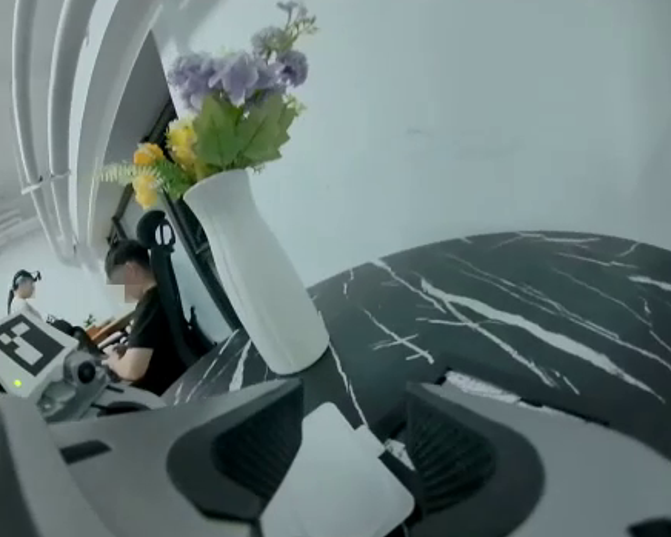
The point at (310, 130) sits 20 in from the camera.
Of the point at (354, 425) and the point at (434, 253), the one sitting further away is the point at (434, 253).
Of the point at (500, 393) and the point at (308, 277), the camera is closer to the point at (500, 393).
The image puts the point at (237, 239) at a depth of 9 in.
The range from the camera to the point at (387, 63) is 14 in.
Going straight from the point at (387, 63) to the point at (310, 130) covers 9 in.
